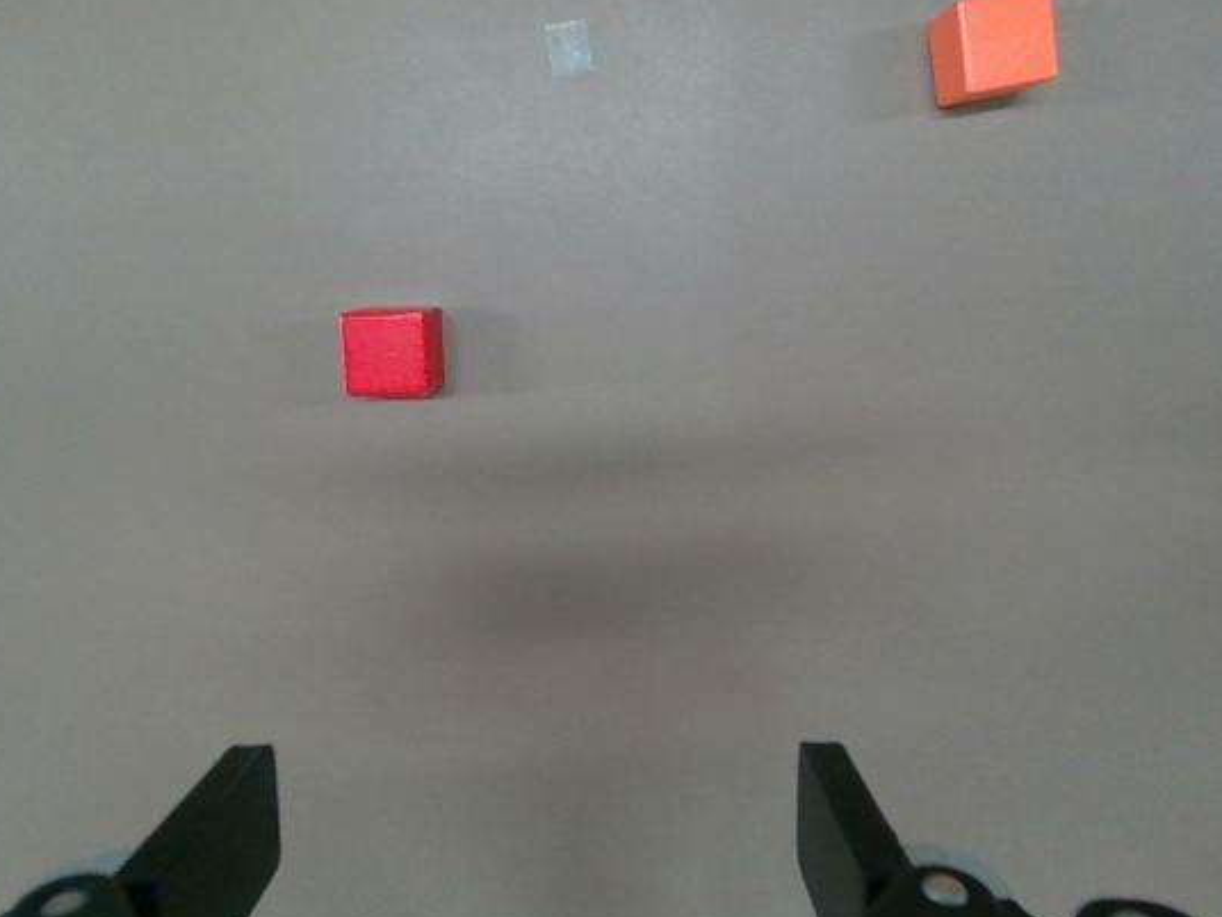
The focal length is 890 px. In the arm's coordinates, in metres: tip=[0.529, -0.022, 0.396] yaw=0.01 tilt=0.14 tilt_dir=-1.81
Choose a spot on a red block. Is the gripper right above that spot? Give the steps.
Red block: pixel (393, 345)
Going straight down, the gripper lands at: (601, 384)
Gap right in the picture ≈ -0.119 m
Gap up in the picture ≈ 0.032 m
Picture right, in the arm's axes = (cos(yaw), sin(yaw)) = (cos(0.01), sin(0.01)) = (1.000, 0.010)
Picture up, in the arm's axes = (-sin(yaw), cos(yaw)) = (-0.010, 1.000)
Move = gap right × picture right + gap up × picture up = -0.119 × (1.000, 0.010) + 0.032 × (-0.010, 1.000) = (-0.119, 0.031) m
New position = tip + move = (0.529, -0.022) + (-0.119, 0.031) = (0.410, 0.009) m
Distance to move = √((-0.119)² + 0.031²) = 0.123 m
Lined up (within 0.02 m)? 0.123 ≥ 0.02, so no
